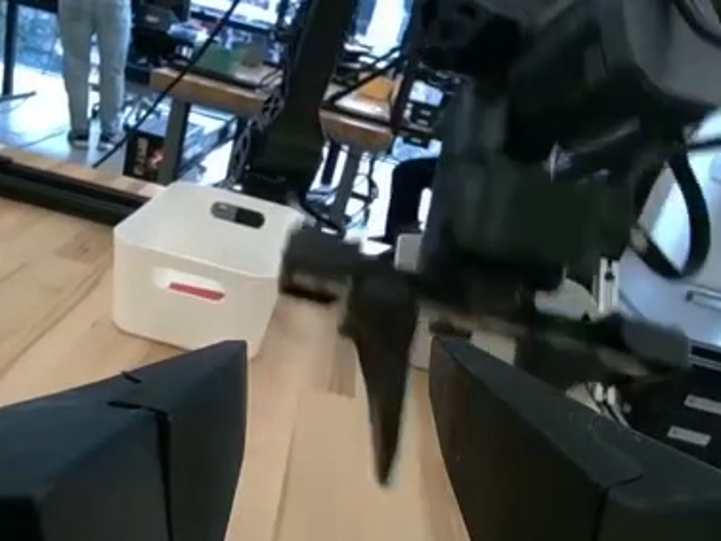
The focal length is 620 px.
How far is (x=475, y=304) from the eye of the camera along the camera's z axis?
275 millimetres

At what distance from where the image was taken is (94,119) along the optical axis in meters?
3.333

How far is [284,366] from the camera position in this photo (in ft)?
1.697

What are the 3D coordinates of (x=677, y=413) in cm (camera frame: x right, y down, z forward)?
(35.6, 16.2, 75.3)

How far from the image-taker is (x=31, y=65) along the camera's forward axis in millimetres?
4185

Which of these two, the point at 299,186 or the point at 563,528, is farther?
the point at 299,186

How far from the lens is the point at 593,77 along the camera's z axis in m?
0.253

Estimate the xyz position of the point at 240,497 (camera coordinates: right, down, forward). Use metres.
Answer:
(-0.073, 0.137, 0.368)

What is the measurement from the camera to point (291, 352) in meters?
0.540

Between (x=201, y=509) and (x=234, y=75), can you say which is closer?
(x=201, y=509)

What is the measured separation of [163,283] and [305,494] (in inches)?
7.61

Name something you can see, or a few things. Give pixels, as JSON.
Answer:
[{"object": "person", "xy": [102, 4]}]

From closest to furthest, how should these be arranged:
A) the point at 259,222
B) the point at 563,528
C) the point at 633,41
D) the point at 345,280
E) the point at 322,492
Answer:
1. the point at 563,528
2. the point at 633,41
3. the point at 345,280
4. the point at 322,492
5. the point at 259,222

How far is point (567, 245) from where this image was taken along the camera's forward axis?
0.811 ft

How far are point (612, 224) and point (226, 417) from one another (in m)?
0.200

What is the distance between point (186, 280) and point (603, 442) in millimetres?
429

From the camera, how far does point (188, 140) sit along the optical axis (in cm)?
208.6

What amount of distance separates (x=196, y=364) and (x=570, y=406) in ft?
0.169
